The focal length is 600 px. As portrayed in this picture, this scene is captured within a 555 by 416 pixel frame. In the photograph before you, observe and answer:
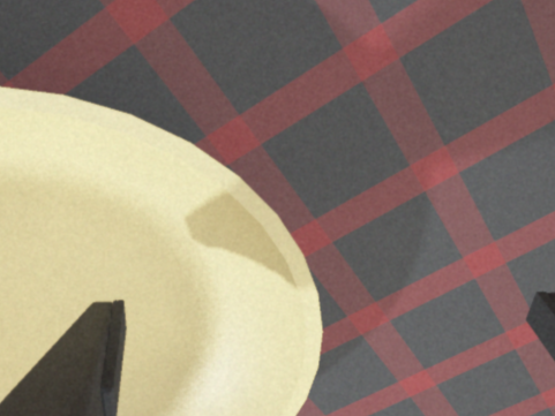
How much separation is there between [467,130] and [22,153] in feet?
0.271

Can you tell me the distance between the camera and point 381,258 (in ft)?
0.439

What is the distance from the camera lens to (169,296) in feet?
0.413

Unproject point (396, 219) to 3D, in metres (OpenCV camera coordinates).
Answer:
(0.025, 0.002, 0.128)

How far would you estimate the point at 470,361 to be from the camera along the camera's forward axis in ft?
0.514

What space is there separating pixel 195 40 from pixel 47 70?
0.085 feet

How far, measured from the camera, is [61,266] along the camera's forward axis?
0.386ft

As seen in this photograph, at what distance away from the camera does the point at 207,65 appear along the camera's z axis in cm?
10.4

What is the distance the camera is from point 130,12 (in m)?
0.097

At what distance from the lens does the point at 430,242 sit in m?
0.133

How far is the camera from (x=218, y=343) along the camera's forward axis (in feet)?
0.430

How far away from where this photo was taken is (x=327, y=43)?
0.344 ft

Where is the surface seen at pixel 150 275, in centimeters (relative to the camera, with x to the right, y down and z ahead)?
(-2.6, 1.4, 12.2)

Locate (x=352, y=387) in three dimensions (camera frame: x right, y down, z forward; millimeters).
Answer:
(19, 46, 157)
